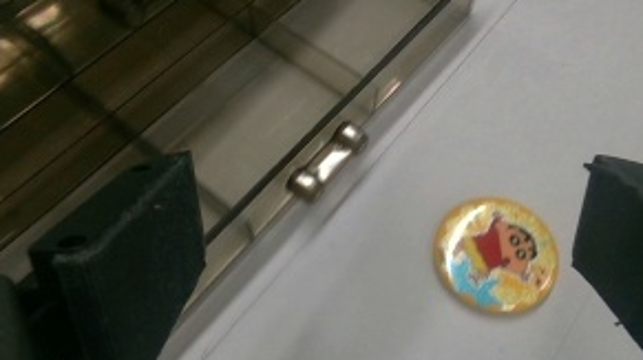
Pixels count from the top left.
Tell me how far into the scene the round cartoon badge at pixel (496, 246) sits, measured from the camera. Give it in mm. Approximately 167mm
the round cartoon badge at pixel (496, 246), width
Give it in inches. Approximately 1.7in
